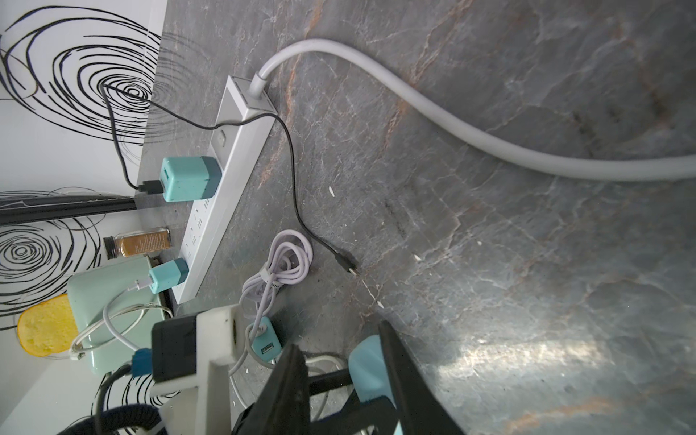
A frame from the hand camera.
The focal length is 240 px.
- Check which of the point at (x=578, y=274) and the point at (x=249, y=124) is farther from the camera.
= point at (x=249, y=124)
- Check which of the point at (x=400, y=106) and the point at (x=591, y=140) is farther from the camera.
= point at (x=400, y=106)
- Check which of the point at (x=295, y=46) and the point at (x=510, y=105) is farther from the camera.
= point at (x=295, y=46)
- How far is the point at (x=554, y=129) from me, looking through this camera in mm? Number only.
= 117
